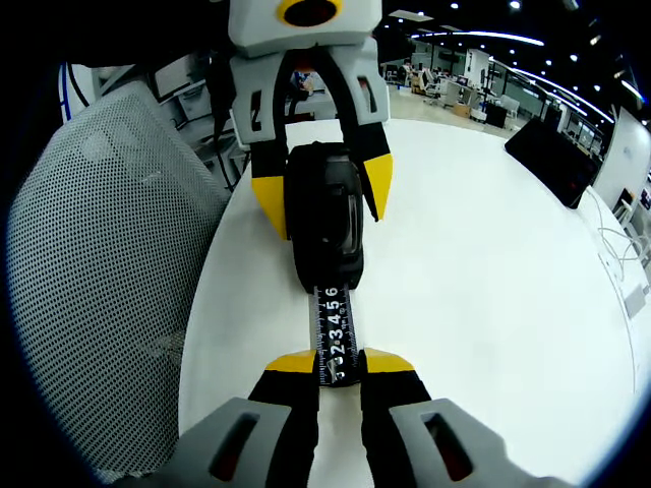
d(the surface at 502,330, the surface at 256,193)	21 cm
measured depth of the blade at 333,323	13 cm
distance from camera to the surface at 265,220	21 cm
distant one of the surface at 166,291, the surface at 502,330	the surface at 166,291
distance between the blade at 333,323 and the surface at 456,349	9 cm
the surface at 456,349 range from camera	12 cm
